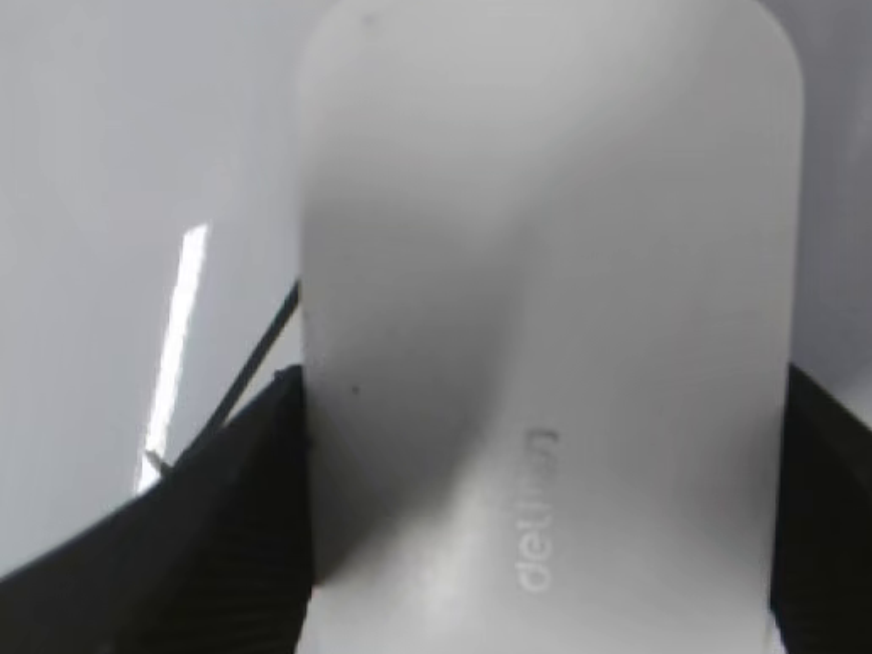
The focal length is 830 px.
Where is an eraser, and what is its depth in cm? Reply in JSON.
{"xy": [551, 292], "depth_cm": 9.8}
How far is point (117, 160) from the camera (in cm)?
13.8
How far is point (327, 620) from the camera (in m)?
0.106
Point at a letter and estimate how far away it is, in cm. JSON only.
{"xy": [535, 539], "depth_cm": 10.4}
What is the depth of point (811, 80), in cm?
10.8
